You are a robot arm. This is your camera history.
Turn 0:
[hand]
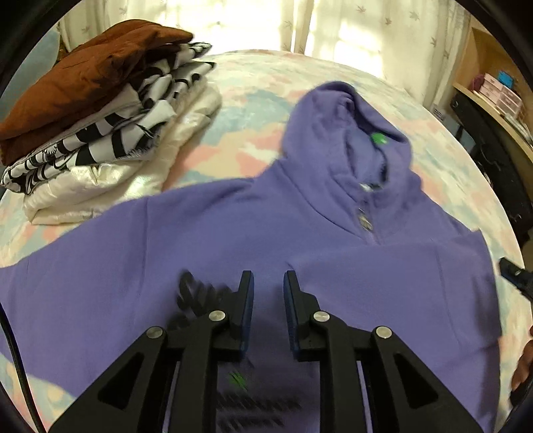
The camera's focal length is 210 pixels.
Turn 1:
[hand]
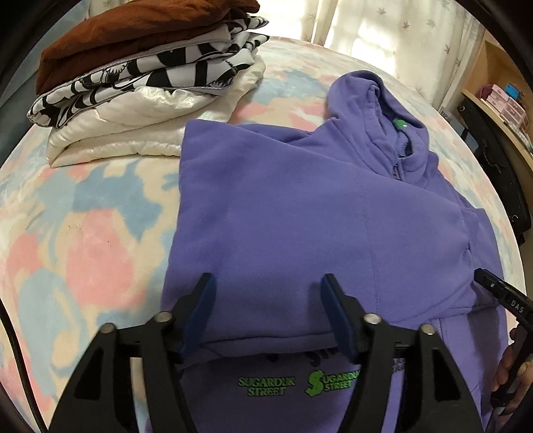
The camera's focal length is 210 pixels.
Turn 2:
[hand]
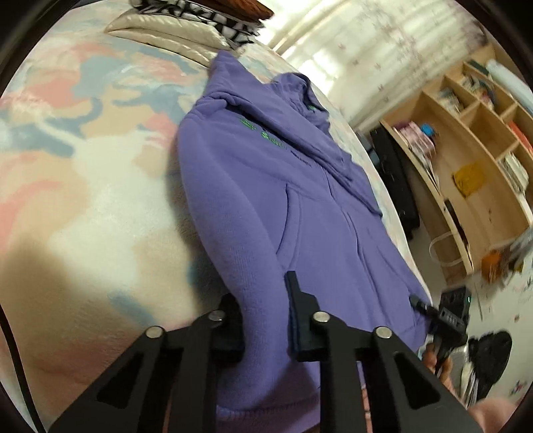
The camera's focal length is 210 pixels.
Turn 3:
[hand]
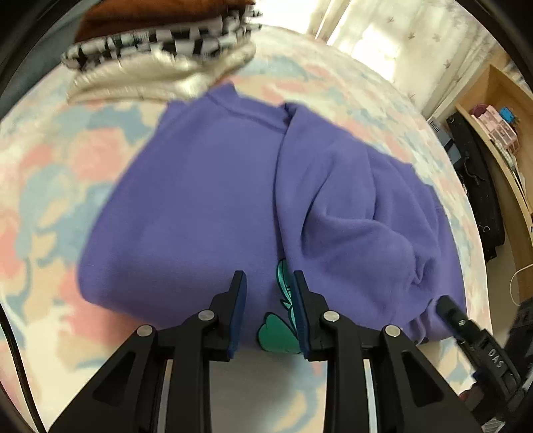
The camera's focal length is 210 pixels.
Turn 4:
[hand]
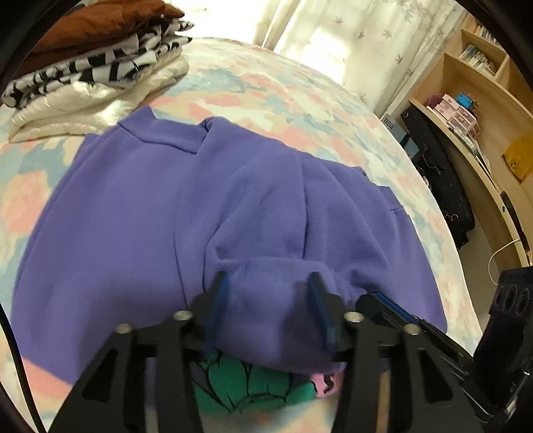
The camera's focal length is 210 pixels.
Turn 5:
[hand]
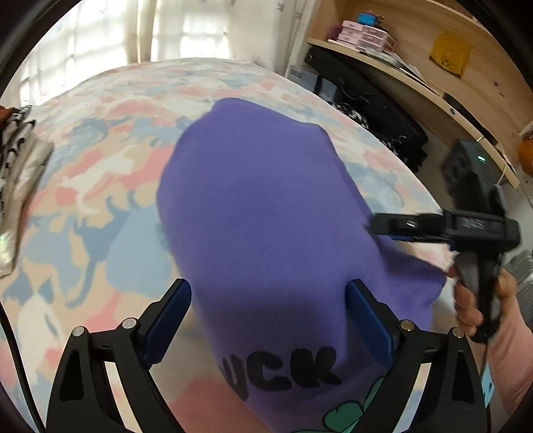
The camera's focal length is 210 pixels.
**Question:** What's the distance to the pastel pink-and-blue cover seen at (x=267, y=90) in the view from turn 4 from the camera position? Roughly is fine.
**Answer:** 394 mm

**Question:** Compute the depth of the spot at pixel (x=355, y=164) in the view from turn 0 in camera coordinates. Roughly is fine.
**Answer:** 247 mm

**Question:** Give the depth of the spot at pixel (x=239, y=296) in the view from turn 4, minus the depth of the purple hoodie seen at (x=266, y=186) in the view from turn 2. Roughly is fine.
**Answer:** -74 mm

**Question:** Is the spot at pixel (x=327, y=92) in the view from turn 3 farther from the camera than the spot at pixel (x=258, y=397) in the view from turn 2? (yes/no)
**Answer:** yes

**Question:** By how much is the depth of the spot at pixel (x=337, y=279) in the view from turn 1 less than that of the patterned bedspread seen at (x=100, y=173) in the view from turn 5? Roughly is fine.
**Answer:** 97 mm

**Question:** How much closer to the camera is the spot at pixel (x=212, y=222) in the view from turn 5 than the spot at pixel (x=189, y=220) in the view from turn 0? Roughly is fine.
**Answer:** 50 mm

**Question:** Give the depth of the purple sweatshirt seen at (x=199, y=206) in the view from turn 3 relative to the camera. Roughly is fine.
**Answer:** 145 mm

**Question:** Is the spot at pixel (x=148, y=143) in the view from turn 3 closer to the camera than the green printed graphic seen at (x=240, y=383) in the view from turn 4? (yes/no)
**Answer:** no

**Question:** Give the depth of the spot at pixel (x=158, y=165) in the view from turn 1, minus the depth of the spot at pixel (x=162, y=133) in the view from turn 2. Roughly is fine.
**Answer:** 38 mm

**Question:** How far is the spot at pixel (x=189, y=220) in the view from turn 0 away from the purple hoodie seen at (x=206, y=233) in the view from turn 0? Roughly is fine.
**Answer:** 21 mm

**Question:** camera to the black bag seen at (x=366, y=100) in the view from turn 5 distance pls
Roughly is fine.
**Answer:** 699 mm

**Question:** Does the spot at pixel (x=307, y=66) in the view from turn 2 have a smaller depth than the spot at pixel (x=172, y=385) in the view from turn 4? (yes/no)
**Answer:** no

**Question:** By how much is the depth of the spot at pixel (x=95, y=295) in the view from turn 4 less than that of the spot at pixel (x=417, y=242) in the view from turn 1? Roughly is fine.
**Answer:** 53 mm

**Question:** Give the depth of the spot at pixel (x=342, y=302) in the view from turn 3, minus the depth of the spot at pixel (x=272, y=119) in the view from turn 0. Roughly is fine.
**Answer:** -167 mm

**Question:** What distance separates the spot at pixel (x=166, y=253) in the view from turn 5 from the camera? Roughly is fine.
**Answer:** 186 mm

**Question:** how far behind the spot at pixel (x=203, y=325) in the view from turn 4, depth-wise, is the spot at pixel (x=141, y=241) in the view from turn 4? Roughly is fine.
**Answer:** 56 mm

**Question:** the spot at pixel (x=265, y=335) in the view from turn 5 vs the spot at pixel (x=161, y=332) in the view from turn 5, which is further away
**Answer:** the spot at pixel (x=265, y=335) in the view from turn 5

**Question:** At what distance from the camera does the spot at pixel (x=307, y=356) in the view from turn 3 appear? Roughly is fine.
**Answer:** 63 mm

